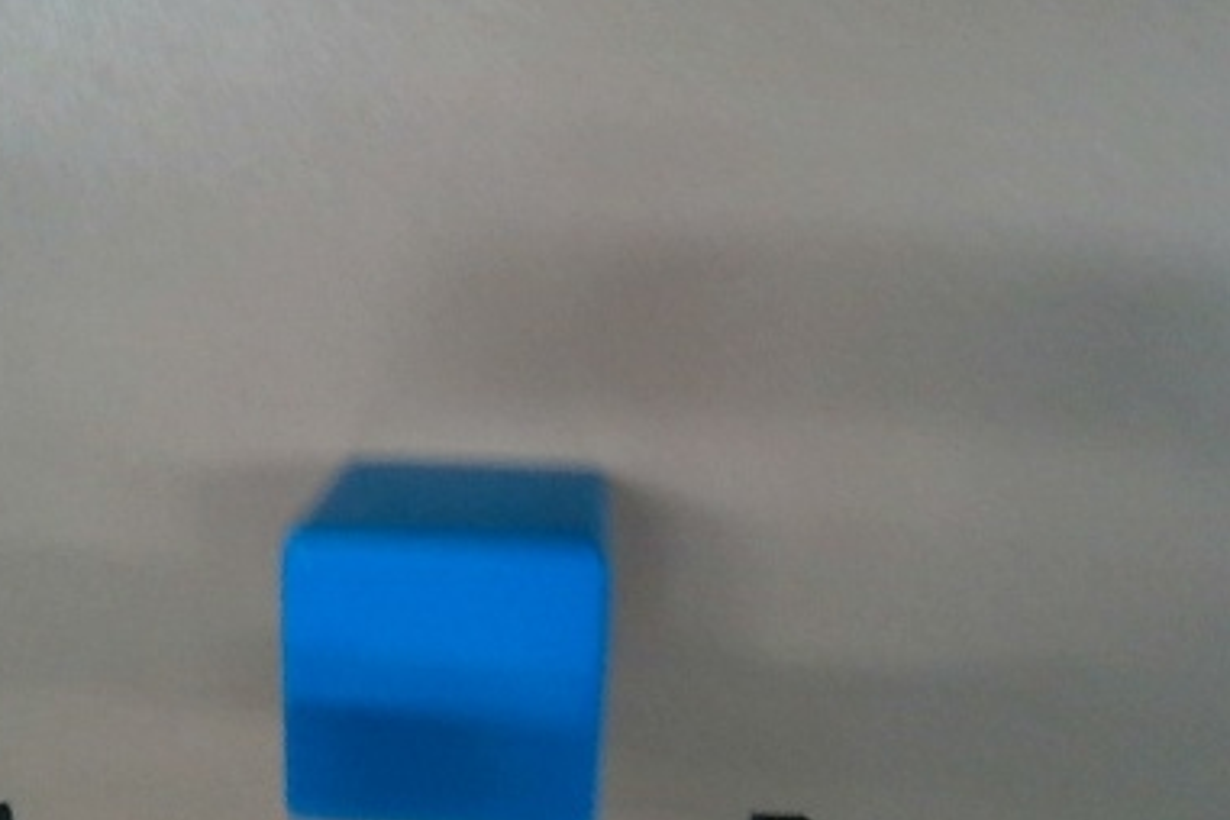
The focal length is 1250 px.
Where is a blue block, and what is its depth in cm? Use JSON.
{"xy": [443, 585], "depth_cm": 18.6}
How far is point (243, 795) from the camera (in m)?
0.247
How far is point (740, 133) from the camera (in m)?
0.214
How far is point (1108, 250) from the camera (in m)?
0.212
